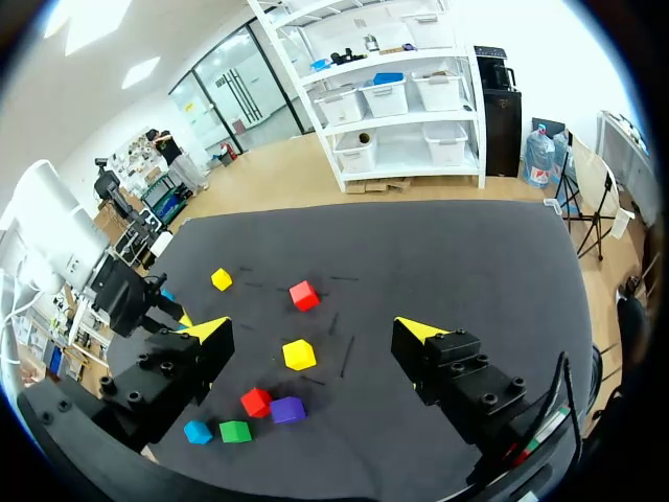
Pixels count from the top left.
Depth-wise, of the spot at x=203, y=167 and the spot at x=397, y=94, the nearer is the spot at x=397, y=94.
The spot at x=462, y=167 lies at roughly 1.23 m from the camera.
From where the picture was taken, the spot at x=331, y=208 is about 0.47 m away.
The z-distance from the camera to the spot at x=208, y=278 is 0.48 m.
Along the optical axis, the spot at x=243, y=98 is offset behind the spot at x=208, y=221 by 2.47 m.
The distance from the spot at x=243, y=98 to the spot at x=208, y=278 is 3.98 m.
